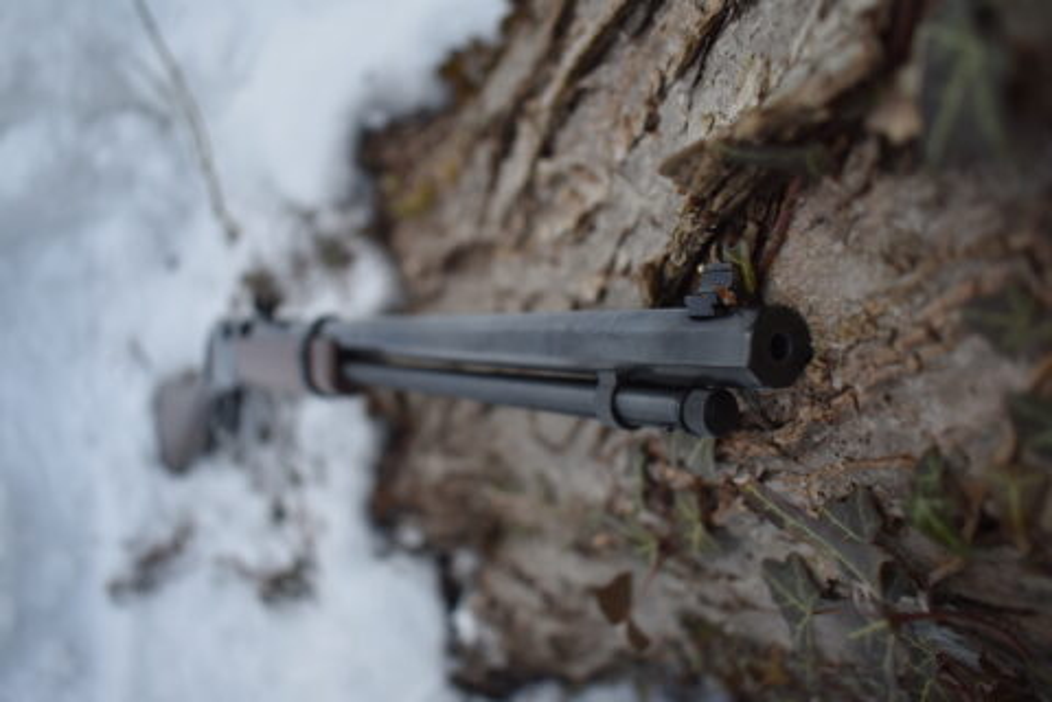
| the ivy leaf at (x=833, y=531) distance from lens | 13.2in |
